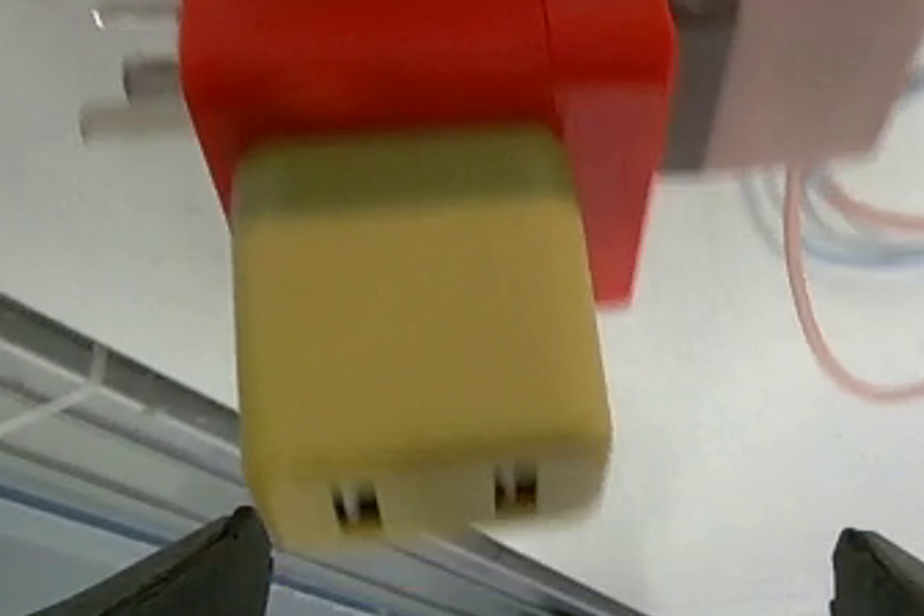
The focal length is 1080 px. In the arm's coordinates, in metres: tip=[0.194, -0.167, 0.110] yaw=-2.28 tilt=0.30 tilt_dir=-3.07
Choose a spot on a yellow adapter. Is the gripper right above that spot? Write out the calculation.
Yellow adapter: at (416, 314)
Going straight down, the gripper lands at: (448, 31)
Offset right in the picture ≈ -0.010 m
Offset up in the picture ≈ 0.040 m, ignoring height (the point only appears below the landing spot because of the viewpoint)
Picture right, in the arm's axes = (cos(yaw), sin(yaw)) = (cos(-2.28), sin(-2.28)) = (-0.651, -0.759)
Picture up, in the arm's axes = (-sin(yaw), cos(yaw)) = (0.759, -0.651)
Move = offset right × picture right + offset up × picture up = -0.010 × (-0.651, -0.759) + 0.040 × (0.759, -0.651) = (0.037, -0.018) m
Goal = tip + move = (0.194, -0.167) + (0.037, -0.018) = (0.231, -0.185) m
Length of the move = √(0.037² + (-0.018)²) = 0.041 m
Lined up (within 0.02 m)? 0.041 ≥ 0.02, so no
